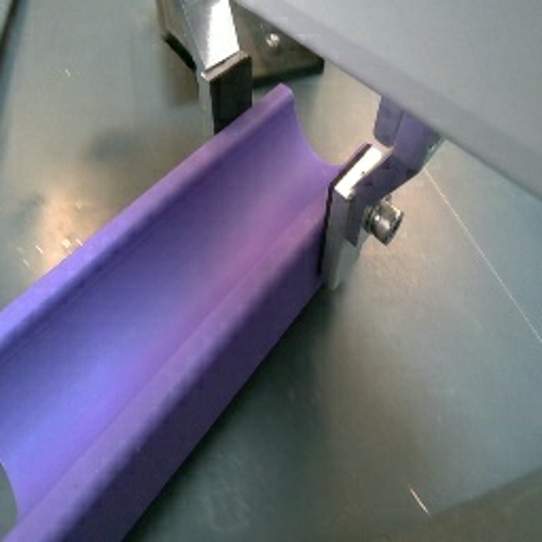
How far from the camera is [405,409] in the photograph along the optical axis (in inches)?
4.90

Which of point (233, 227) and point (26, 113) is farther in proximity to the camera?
point (26, 113)

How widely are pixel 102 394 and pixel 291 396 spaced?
0.069 m

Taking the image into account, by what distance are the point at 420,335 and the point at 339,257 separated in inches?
1.73

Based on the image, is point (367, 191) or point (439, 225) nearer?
point (367, 191)

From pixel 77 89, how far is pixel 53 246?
0.111m

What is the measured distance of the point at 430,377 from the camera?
0.426ft

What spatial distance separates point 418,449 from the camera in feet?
0.386

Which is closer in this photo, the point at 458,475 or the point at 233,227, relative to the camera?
the point at 458,475

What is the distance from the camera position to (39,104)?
22.2 centimetres

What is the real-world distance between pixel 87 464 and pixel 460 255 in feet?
0.540

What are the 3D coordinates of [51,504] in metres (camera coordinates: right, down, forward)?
(-0.056, 0.046, 0.086)

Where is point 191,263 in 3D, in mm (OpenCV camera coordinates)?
(-31, -2, 138)

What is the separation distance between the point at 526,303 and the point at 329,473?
10.7cm

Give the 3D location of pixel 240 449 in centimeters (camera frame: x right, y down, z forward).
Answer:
(-0.9, 4.8, 11.9)

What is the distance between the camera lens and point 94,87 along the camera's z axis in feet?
0.758

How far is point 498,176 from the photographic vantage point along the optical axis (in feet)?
0.600

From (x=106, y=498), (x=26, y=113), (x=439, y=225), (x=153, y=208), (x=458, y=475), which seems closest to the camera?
(x=106, y=498)

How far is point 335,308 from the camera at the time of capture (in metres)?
0.145

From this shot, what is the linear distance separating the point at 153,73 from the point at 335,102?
13.2cm

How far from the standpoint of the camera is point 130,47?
25.6cm

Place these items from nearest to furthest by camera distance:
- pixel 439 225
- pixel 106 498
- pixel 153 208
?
pixel 106 498, pixel 153 208, pixel 439 225

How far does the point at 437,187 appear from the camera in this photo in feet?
0.589
